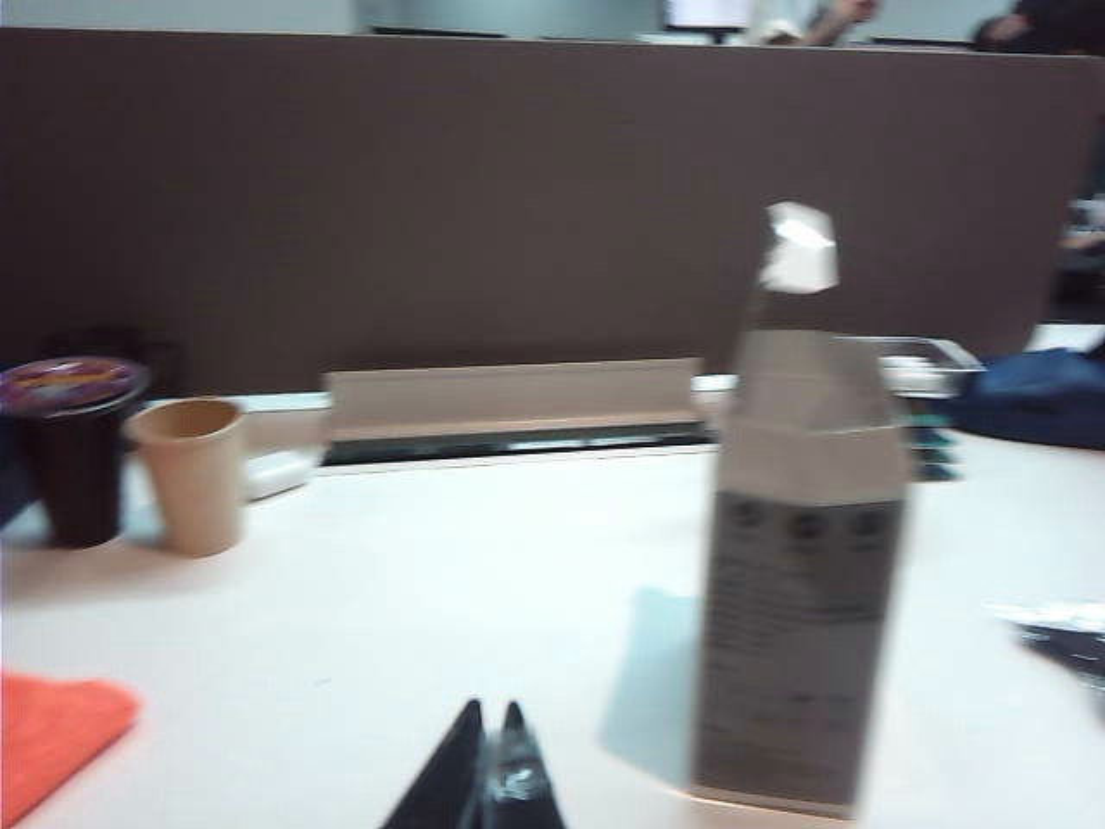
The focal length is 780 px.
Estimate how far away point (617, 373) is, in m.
0.80
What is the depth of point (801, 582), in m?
0.31
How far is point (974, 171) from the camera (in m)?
0.81
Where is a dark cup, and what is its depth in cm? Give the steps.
Pixel: (69, 446)
Endpoints: (75, 356), (75, 548)
Size in pixels = 548 − 356 = 192 px
Physical size ≈ 13.6 cm
Distance = focal length × physical size ÷ size in pixels = 780 × 13.6 ÷ 192 = 55.2 cm
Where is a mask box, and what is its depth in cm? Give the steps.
Pixel: (805, 570)
Endpoints: (708, 555), (892, 584)
Size in pixels = √((892 − 708)² + (584 − 555)²) = 186 px
Physical size ≈ 7.1 cm
Distance = focal length × physical size ÷ size in pixels = 780 × 7.1 ÷ 186 = 29.8 cm
